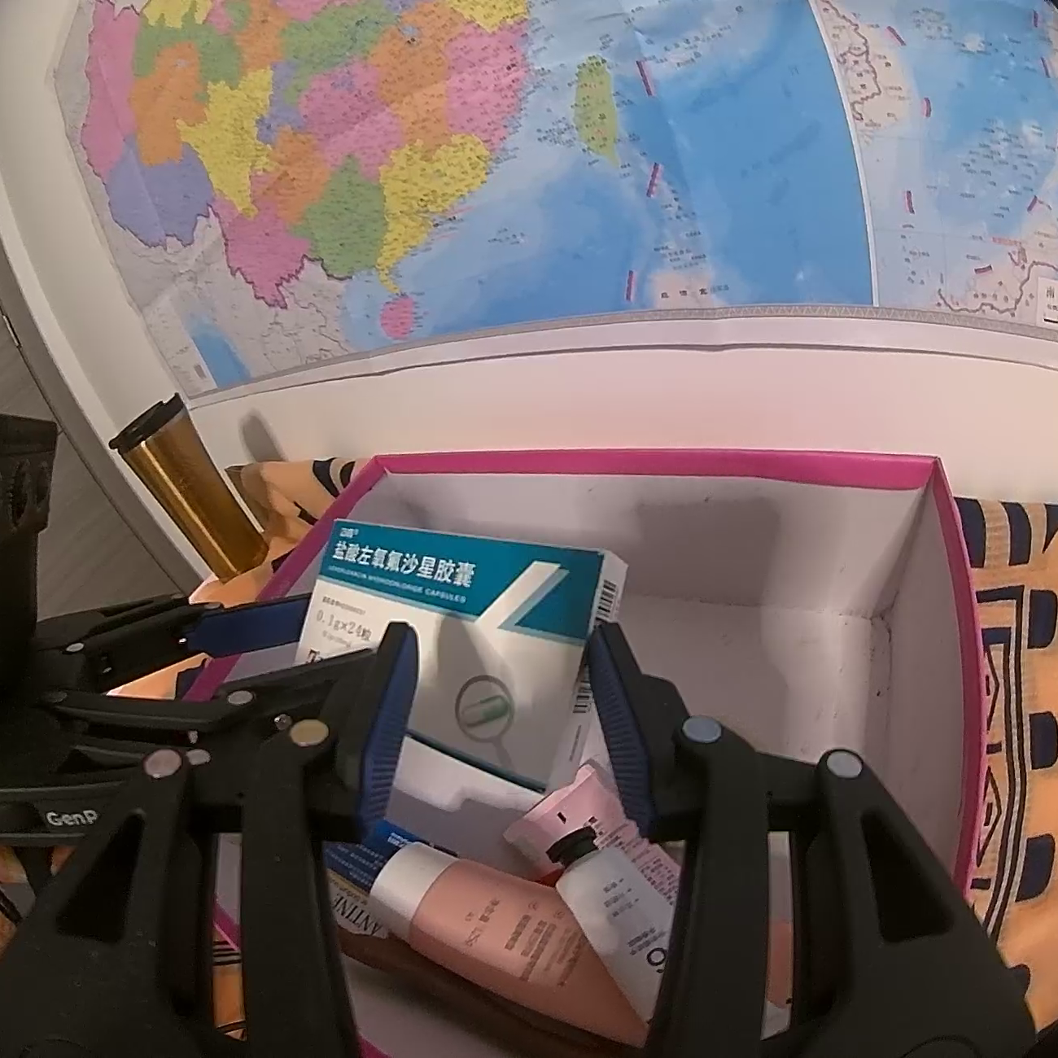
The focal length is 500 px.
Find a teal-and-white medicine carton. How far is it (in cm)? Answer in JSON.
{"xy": [503, 615], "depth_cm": 13.7}
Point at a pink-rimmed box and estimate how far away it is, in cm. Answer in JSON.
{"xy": [802, 596], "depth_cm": 21.5}
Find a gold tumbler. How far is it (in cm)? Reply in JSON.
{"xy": [159, 446], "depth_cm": 38.0}
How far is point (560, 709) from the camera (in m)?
0.119
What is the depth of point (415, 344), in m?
0.317
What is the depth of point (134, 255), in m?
0.433
